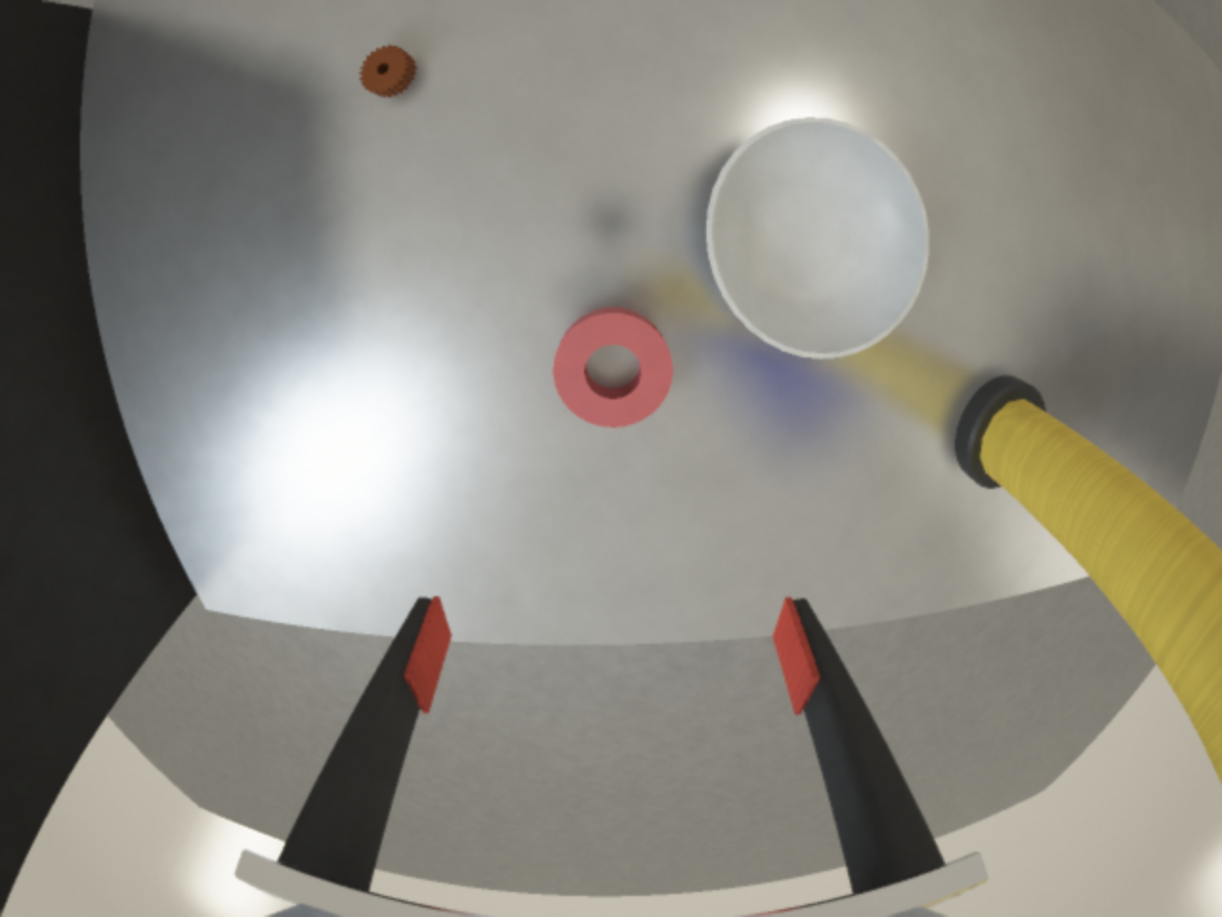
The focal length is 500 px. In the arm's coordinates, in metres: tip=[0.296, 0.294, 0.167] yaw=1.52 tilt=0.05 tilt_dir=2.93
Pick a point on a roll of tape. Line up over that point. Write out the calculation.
Roll of tape: pixel (627, 396)
Spot straight below the gripper: (610, 357)
Gap right in the picture: about 0.010 m
Gap up in the picture: about -0.019 m
Picture right, in the arm's axes = (cos(yaw), sin(yaw)) = (cos(1.52), sin(1.52)) = (0.051, 0.999)
Picture up, in the arm's axes = (-sin(yaw), cos(yaw)) = (-0.999, 0.051)
Move = gap right * picture right + gap up * picture up = 0.010 * (0.051, 0.999) + (-0.019) * (-0.999, 0.051) = (0.019, 0.009) m
Target = tip + move = (0.296, 0.294) + (0.019, 0.009) = (0.315, 0.303) m
Length of the move = sqrt(0.019^2 + 0.009^2) = 0.021 m
Already lined up (within 0.02 m)? 0.021 >= 0.02, so no
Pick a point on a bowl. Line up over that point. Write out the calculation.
Bowl: pixel (818, 237)
Spot straight below the gripper: (610, 357)
Gap right in the picture: about 0.121 m
Gap up in the picture: about 0.078 m
Picture right, in the arm's axes = (cos(yaw), sin(yaw)) = (cos(1.52), sin(1.52)) = (0.051, 0.999)
Picture up, in the arm's axes = (-sin(yaw), cos(yaw)) = (-0.999, 0.051)
Move = gap right * picture right + gap up * picture up = 0.121 * (0.051, 0.999) + 0.078 * (-0.999, 0.051) = (-0.072, 0.125) m
Target = tip + move = (0.296, 0.294) + (-0.072, 0.125) = (0.224, 0.419) m
Length of the move = sqrt((-0.072)^2 + 0.125^2) = 0.144 m
Already lined up (within 0.02 m)? 0.144 >= 0.02, so no
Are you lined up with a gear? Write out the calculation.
Gear: pixel (384, 63)
Spot straight below the gripper: (610, 357)
Gap right in the picture: about -0.127 m
Gap up in the picture: about 0.187 m
Picture right, in the arm's axes = (cos(yaw), sin(yaw)) = (cos(1.52), sin(1.52)) = (0.051, 0.999)
Picture up, in the arm's axes = (-sin(yaw), cos(yaw)) = (-0.999, 0.051)
Move = gap right * picture right + gap up * picture up = -0.127 * (0.051, 0.999) + 0.187 * (-0.999, 0.051) = (-0.193, -0.117) m
Target = tip + move = (0.296, 0.294) + (-0.193, -0.117) = (0.103, 0.177) m
Length of the move = sqrt((-0.193)^2 + (-0.117)^2) = 0.226 m
Lined up (within 0.02 m)? 0.226 >= 0.02, so no
